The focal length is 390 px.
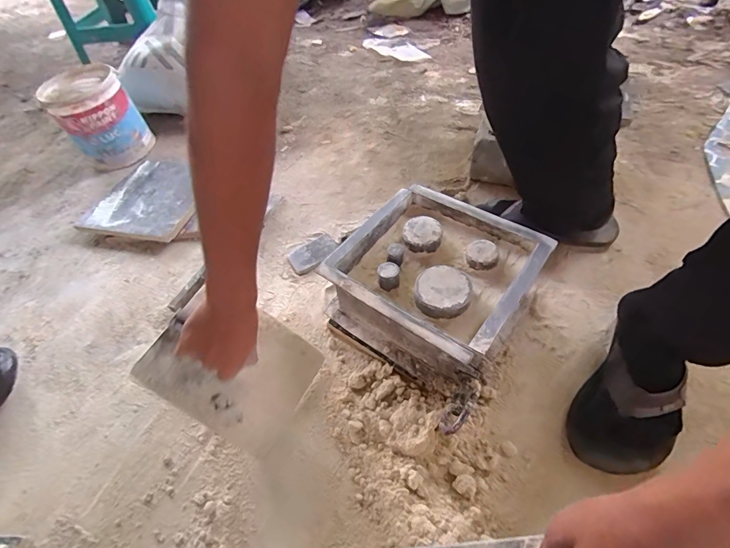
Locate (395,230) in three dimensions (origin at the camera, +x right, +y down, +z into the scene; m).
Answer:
(0.049, -0.070, 0.625)

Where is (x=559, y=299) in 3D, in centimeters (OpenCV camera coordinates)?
(31.4, 4.1, 63.1)

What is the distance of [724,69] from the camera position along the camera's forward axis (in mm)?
1024

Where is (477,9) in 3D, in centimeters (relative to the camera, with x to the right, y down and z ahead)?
(10.5, -24.8, 36.4)

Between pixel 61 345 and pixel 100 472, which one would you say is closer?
pixel 100 472

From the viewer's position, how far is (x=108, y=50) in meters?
1.463

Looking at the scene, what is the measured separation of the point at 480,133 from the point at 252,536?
2.463ft

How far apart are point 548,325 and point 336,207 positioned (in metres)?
0.457

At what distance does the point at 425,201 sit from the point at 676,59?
1.040 meters

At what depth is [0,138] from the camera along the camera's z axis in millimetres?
1068

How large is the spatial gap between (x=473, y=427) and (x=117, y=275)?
670 mm

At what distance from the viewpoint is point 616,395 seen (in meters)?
0.470

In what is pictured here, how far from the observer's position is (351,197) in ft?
2.708

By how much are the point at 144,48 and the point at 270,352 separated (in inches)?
36.86

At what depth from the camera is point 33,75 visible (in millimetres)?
1397

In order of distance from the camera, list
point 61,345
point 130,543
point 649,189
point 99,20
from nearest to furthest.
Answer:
1. point 130,543
2. point 61,345
3. point 649,189
4. point 99,20

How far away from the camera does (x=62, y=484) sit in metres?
0.491

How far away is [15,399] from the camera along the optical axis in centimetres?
55.4

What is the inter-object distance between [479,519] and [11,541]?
1.771 ft

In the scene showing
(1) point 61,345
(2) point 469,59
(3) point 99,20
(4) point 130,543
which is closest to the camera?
(4) point 130,543

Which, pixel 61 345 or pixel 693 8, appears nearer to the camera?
pixel 61 345

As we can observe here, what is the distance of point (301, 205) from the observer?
0.814m

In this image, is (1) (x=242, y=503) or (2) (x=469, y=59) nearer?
(1) (x=242, y=503)
